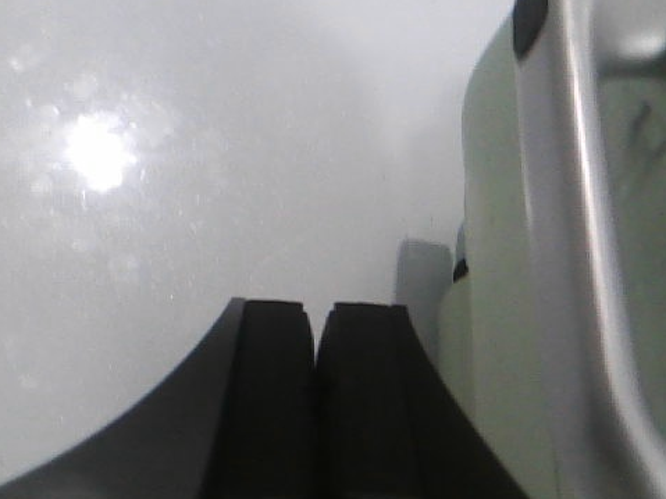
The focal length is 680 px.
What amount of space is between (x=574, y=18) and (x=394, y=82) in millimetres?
289

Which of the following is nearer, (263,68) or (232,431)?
(232,431)

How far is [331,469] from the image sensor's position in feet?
0.25

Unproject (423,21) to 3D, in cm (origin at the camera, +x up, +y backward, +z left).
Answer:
(15.6, -45.7, -6.2)

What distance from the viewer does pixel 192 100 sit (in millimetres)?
373

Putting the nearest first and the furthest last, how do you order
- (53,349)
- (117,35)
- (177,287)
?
(53,349) → (177,287) → (117,35)

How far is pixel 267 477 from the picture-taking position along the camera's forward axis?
76 mm

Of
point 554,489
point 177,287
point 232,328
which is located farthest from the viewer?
point 177,287

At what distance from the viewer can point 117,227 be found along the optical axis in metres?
0.34

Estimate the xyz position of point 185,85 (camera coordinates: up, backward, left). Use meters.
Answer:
(0.092, -0.375, 0.083)

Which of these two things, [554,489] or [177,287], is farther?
[177,287]

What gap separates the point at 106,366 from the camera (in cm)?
31.3

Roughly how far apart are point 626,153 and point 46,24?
0.31m

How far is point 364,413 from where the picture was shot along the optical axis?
87 millimetres

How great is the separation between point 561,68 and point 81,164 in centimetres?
26.2

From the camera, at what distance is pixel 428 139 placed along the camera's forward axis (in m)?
0.42

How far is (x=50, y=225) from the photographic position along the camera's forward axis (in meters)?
0.32

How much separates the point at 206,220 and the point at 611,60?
9.33 inches

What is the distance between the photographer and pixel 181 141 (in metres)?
0.36

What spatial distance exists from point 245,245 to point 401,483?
288 mm

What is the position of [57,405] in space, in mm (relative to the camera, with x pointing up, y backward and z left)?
(-67, -300, 119)

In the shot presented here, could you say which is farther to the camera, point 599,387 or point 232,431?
point 599,387

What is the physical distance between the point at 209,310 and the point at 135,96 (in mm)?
123
